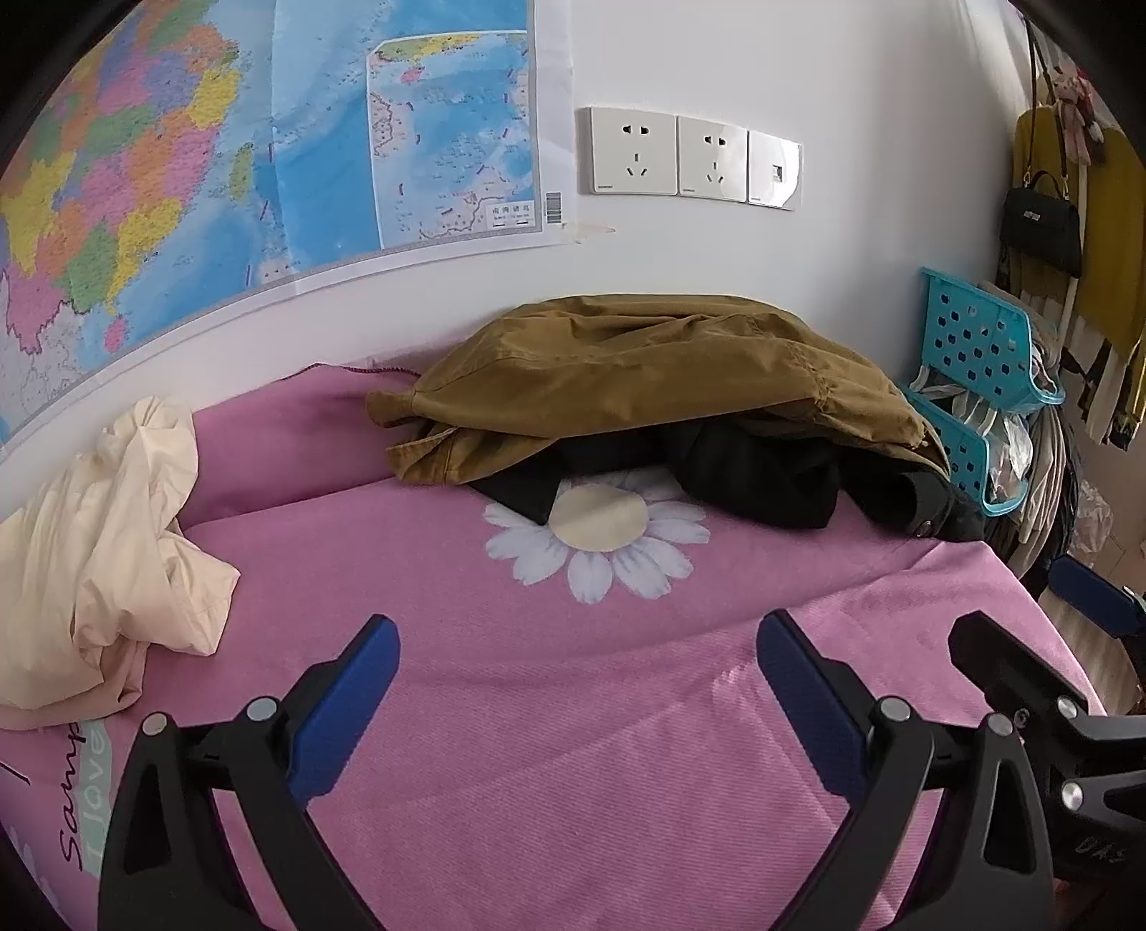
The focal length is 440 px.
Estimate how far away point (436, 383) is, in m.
0.31
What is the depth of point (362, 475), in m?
0.35
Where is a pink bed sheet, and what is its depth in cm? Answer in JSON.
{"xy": [571, 754], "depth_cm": 16.9}
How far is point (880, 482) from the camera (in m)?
0.26
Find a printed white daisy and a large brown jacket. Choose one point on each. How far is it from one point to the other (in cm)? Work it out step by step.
Printed white daisy: pixel (622, 521), depth ~ 28.3 cm
Large brown jacket: pixel (546, 373), depth ~ 27.3 cm
Difference across the image ~ 10.7 cm
Depth difference = 28.3 - 27.3 = 1.0 cm
Total distance = sqrt(difference across the image**2 + depth difference**2) = sqrt(10.7**2 + 1.0**2) = 10.7 cm
